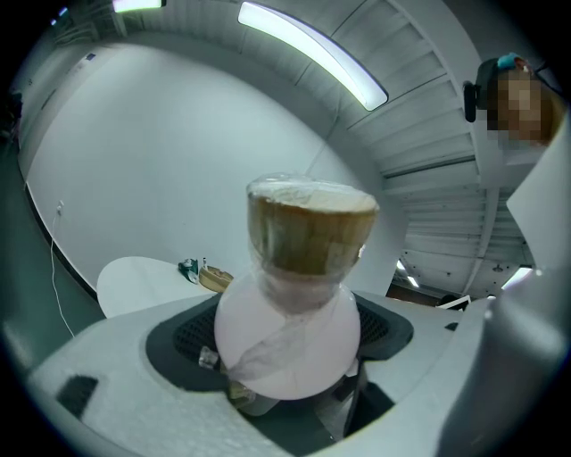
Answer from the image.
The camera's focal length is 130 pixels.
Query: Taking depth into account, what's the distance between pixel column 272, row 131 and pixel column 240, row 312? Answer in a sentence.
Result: In the real scene, pixel column 272, row 131 and pixel column 240, row 312 are separated by 1.160m, point to point.
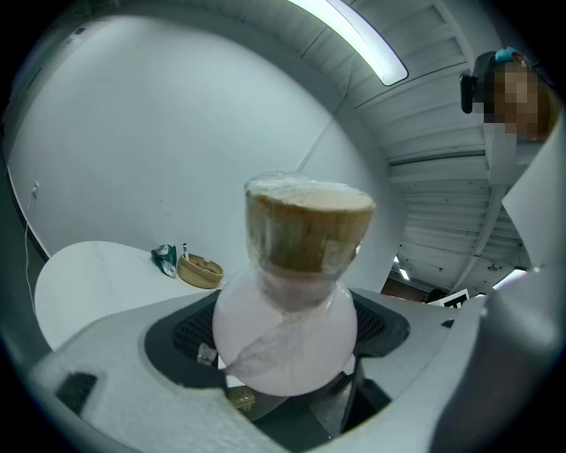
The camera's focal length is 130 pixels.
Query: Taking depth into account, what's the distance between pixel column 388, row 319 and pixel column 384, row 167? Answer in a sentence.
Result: In the real scene, pixel column 388, row 319 and pixel column 384, row 167 are separated by 1.777m, point to point.
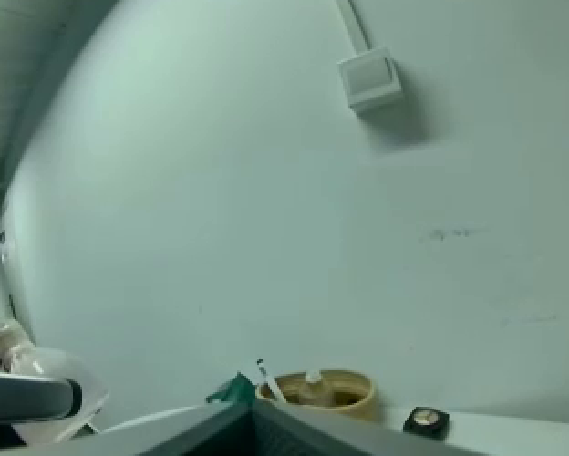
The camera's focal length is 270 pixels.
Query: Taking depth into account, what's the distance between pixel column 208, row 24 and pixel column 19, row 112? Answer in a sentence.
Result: In the real scene, pixel column 208, row 24 and pixel column 19, row 112 are separated by 2.298m, point to point.
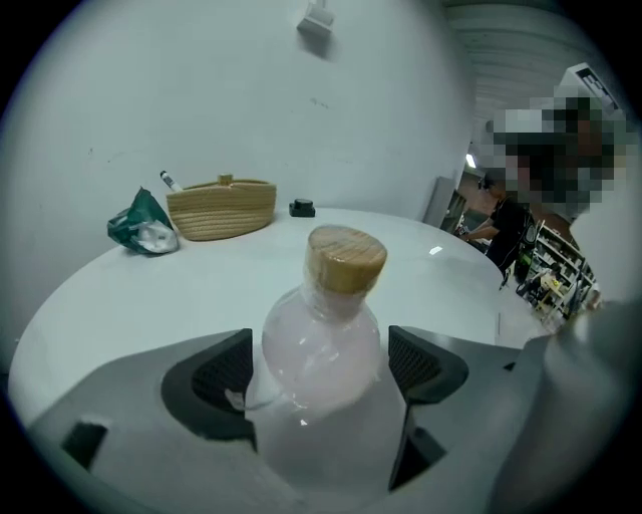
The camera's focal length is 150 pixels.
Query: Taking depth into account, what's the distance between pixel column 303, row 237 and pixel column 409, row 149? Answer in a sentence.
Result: In the real scene, pixel column 303, row 237 and pixel column 409, row 149 are separated by 0.745m, point to point.
